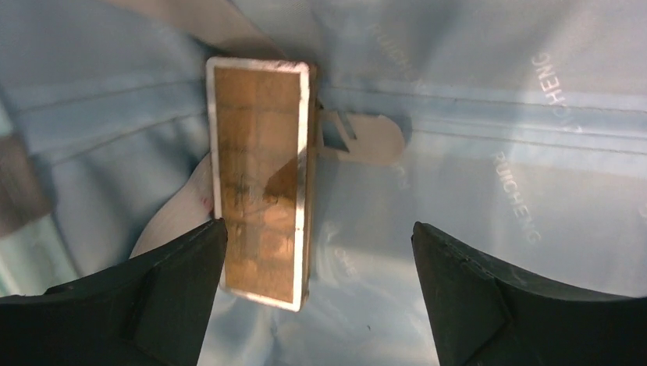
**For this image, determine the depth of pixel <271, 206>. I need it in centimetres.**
17.0 cm.

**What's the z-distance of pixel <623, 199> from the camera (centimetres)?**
14.1 cm.

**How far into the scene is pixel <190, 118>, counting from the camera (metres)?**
0.162 m.

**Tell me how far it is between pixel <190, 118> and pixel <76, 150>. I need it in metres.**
0.052 m.

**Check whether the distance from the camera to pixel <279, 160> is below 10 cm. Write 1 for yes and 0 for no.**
0

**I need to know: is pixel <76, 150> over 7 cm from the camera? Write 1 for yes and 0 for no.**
1

